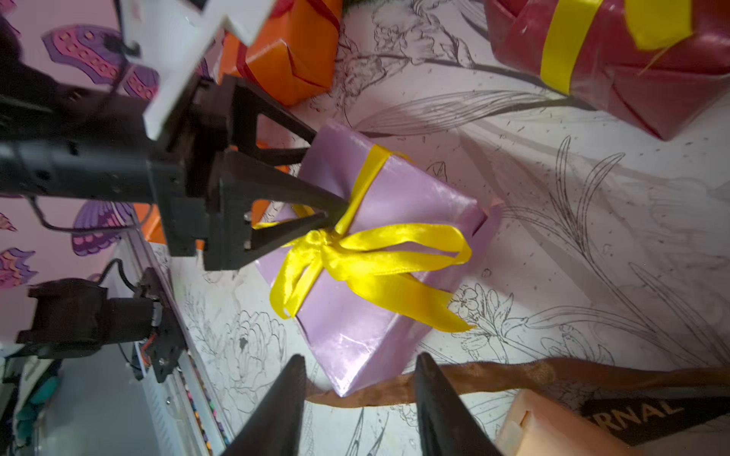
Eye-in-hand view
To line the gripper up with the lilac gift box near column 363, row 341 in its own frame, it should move 0.2 cm right and 3.5 cm down.
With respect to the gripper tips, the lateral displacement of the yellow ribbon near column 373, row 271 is 0.8 cm right.
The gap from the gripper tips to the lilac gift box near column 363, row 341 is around 5.4 cm.
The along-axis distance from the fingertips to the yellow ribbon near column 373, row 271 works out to 5.3 cm.
